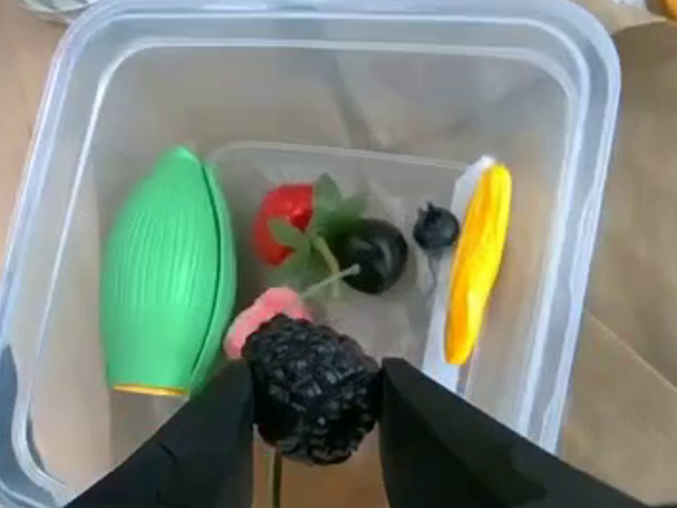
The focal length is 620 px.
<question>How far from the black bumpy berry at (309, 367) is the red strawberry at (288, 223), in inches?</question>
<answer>~4.3 in.</answer>
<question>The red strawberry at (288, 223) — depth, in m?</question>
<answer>~0.208 m.</answer>
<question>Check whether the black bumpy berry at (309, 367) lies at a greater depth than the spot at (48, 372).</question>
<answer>No.</answer>
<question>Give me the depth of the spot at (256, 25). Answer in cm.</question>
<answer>~19.3 cm.</answer>
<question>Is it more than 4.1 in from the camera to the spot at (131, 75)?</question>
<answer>Yes.</answer>
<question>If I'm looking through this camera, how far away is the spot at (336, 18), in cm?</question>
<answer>~18.0 cm.</answer>
